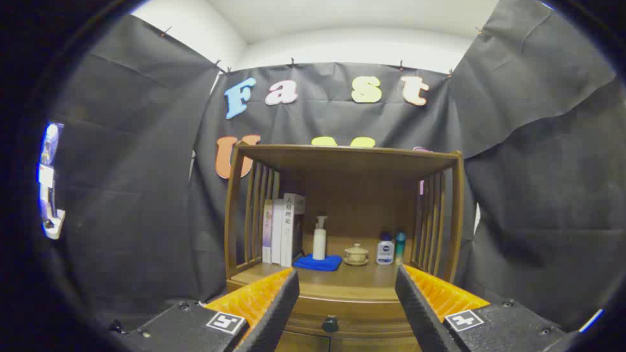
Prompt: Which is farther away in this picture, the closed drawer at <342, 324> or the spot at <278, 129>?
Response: the spot at <278, 129>

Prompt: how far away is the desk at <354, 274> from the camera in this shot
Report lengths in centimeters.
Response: about 54.7 centimeters

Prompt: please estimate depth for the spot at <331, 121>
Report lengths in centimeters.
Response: about 124.5 centimeters

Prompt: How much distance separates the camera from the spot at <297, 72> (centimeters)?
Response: about 143.5 centimeters

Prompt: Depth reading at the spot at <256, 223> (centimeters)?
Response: about 63.2 centimeters

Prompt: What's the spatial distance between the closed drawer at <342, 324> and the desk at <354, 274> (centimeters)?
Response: about 20.8 centimeters

